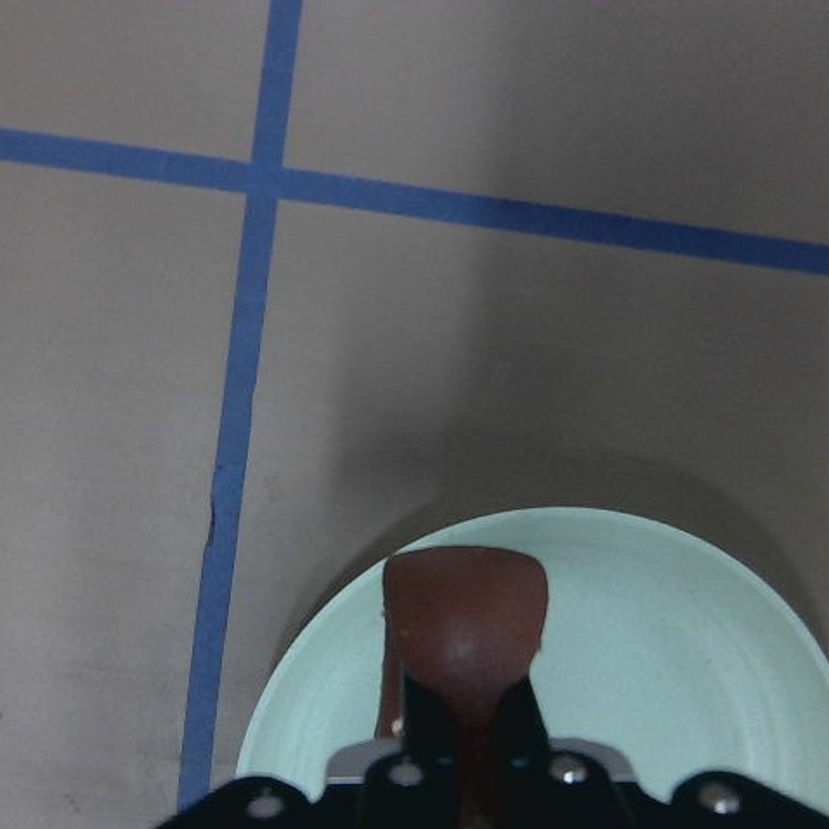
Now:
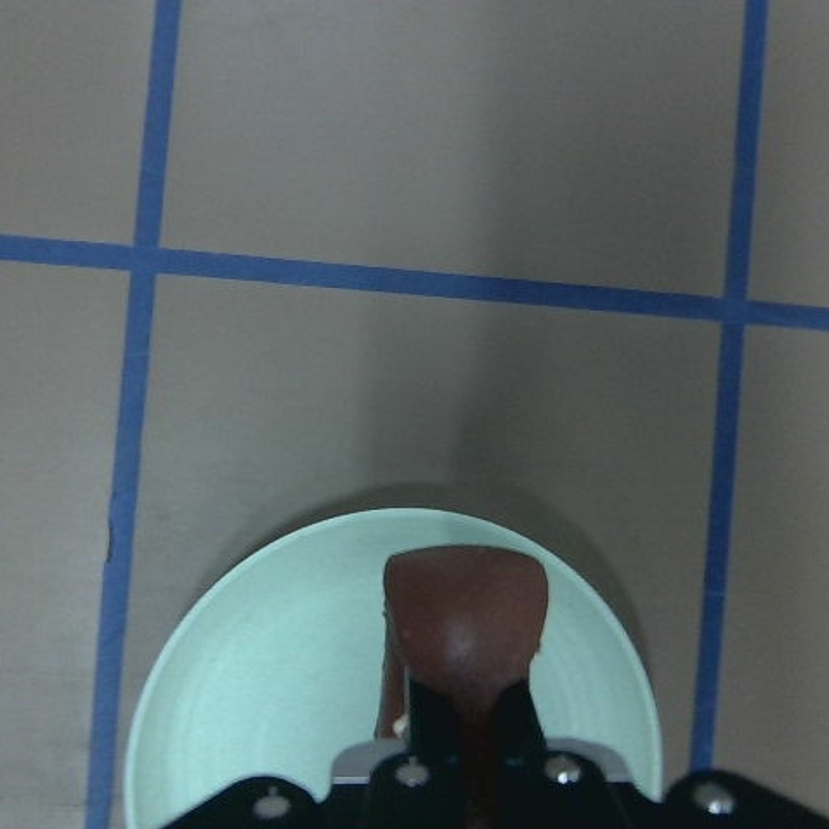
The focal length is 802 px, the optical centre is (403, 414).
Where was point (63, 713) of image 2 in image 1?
[151, 719]
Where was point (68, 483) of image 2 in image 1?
[164, 450]
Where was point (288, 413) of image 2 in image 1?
[430, 379]
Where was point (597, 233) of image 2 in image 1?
[820, 173]
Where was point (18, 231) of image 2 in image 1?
[110, 138]
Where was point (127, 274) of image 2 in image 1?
[243, 198]
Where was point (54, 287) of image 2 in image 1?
[153, 210]
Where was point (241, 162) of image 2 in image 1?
[388, 62]
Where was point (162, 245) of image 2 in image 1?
[285, 163]
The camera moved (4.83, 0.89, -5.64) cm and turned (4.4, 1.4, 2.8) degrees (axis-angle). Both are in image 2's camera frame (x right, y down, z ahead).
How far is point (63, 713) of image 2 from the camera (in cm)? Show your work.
In image 1: (151, 719)
Lens distortion: small
Corrected for the turn = (151, 719) rotated by (-4.4, -1.4, -2.8) degrees = (138, 808)
Disparity in y = 808 - 713 = 95 px
Pixels from centre = 808 - 414 = 394 px
Depth = (focal length × move down - pixels from centre × move ahead) / disparity = (802 × 0.89 - 394 × (-5.64)) / 95 = (713.78 - (-2222.16)) / 95 = 2935.94 / 95 = 30.9 cm
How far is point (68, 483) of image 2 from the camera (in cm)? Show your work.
In image 1: (164, 450)
Lens distortion: small
Corrected for the turn = (164, 450) rotated by (-4.4, -1.4, -2.8) degrees = (144, 525)
Disparity in x = 144 - 68 = 76 px
Pixels from centre = 144 - 403 = -259 px
Depth = (focal length × move right - pixels from centre × move ahead) / disparity = (802 × 4.83 - (-259) × (-5.64)) / 76 = (3873.66 - 1460.76) / 76 = 2412.9 / 76 = 31.7 cm
